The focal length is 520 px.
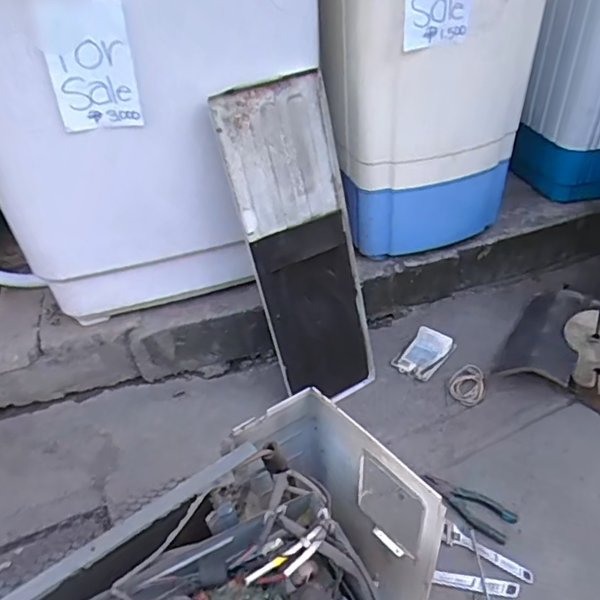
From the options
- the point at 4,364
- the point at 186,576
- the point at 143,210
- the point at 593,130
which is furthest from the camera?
the point at 593,130

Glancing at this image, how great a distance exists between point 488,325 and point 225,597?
1034 mm

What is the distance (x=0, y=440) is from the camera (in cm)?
129.0

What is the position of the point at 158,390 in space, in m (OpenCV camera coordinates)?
(-0.378, 0.241, 1.395)

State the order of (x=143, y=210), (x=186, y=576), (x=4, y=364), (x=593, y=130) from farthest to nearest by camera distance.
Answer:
(x=593, y=130)
(x=4, y=364)
(x=143, y=210)
(x=186, y=576)

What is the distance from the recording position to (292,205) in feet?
3.725

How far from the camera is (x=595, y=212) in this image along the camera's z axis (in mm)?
1480

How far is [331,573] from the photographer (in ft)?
2.055

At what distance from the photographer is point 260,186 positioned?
42.84 inches

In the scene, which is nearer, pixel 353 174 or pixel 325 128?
pixel 325 128

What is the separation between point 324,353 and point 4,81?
2.817 feet

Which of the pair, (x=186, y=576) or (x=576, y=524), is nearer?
(x=186, y=576)

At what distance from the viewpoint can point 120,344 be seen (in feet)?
4.368

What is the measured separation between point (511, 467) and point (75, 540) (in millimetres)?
952

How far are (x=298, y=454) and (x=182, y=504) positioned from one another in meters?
0.234

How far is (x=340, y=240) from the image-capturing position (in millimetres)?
1209

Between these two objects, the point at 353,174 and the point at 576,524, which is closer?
the point at 576,524

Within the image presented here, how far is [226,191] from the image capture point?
1.091 metres

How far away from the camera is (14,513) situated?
1.158m

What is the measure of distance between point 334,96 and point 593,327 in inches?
32.24

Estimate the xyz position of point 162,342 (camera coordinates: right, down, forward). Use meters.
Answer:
(-0.348, 0.107, 1.326)

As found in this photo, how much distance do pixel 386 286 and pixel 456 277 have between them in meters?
0.233

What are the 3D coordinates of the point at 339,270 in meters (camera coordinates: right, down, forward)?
(0.094, -0.070, 1.237)
